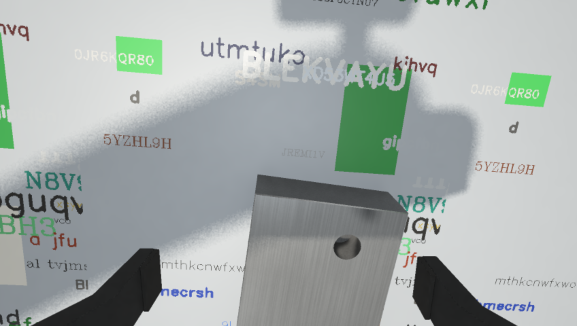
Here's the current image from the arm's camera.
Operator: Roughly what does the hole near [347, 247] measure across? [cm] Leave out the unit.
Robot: 1.4
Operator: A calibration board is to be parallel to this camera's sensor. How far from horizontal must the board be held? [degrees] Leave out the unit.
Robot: 15
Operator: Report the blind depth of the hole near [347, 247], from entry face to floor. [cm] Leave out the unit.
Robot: 1.8
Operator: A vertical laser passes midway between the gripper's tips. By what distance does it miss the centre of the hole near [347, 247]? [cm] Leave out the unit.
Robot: 3.3
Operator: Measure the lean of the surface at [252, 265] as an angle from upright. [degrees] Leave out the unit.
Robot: 90
